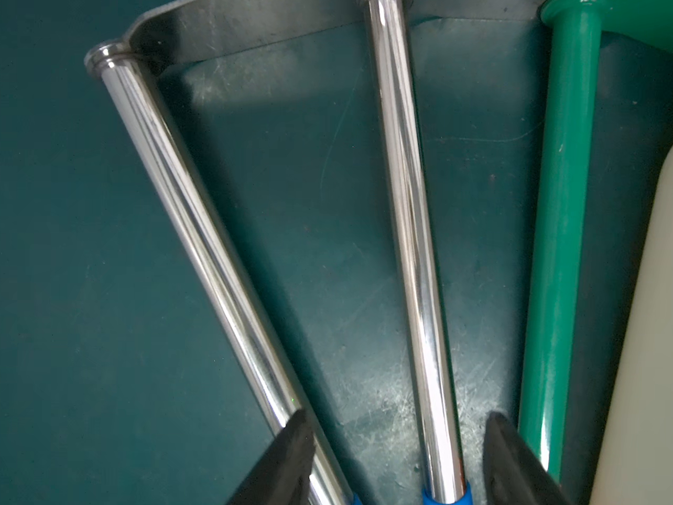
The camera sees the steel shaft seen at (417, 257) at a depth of 7 inches.
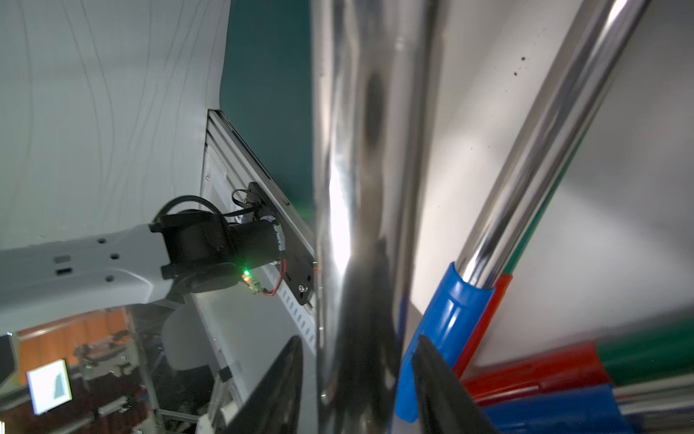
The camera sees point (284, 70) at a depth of 12 inches.
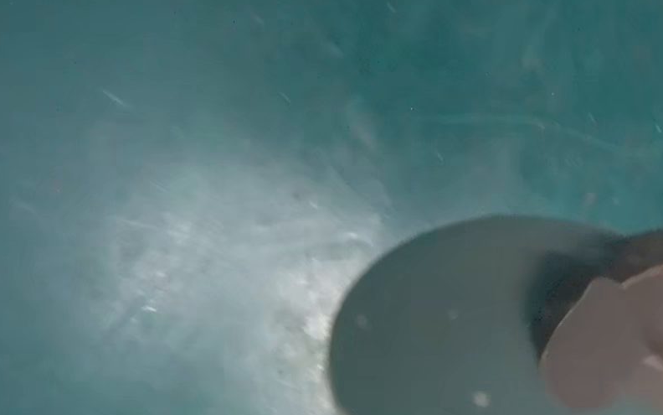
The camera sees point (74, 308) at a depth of 8 inches.
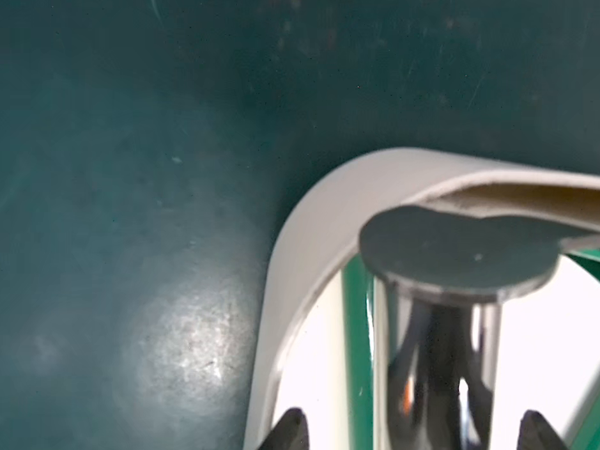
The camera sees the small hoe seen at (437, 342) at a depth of 3 inches.
